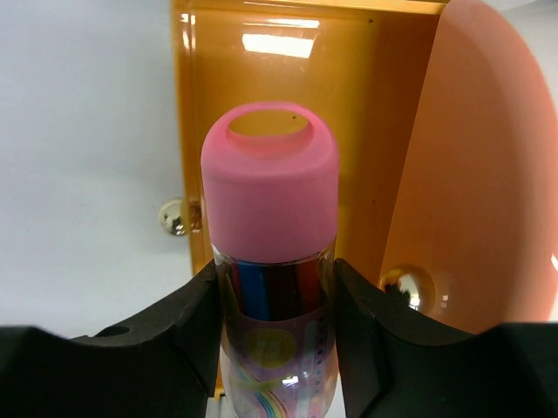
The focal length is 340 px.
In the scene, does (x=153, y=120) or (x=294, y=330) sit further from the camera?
(x=153, y=120)

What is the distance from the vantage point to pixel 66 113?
279 millimetres

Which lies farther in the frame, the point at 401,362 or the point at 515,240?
the point at 515,240

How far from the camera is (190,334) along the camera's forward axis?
0.282ft

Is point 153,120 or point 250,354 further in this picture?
point 153,120

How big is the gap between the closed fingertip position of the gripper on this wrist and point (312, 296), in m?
0.035

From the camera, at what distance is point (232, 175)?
0.332 ft

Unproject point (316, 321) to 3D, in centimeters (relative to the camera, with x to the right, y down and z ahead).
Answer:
(1.1, 3.8, 12.1)

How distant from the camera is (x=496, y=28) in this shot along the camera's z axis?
110mm

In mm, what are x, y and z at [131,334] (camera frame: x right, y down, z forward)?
(-31, 24, 68)

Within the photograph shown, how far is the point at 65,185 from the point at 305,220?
0.939ft

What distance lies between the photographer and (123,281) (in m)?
0.364

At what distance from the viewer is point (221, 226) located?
0.359 feet

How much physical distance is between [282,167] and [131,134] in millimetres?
239

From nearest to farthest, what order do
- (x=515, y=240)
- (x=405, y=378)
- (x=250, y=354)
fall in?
1. (x=405, y=378)
2. (x=515, y=240)
3. (x=250, y=354)

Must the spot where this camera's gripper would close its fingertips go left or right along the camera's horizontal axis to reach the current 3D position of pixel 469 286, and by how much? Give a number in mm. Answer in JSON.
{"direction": "right", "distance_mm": 66}

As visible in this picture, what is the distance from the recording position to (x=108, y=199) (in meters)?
0.319

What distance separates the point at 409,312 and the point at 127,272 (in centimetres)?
33.9

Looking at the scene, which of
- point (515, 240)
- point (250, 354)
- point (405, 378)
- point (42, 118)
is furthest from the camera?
point (42, 118)

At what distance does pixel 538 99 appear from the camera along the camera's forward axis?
0.097 meters

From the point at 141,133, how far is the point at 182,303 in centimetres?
24.4

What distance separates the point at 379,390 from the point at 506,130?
0.085 meters

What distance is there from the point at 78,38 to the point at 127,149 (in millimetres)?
89

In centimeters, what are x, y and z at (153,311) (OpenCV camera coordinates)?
(-3.4, 2.5, 8.8)

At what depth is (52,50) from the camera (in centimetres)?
25.7

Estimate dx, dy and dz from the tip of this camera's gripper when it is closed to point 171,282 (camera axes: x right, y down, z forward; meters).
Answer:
(-0.122, 0.054, 0.226)

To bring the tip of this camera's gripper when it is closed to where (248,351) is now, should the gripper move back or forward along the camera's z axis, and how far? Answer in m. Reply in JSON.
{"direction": "back", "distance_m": 0.028}
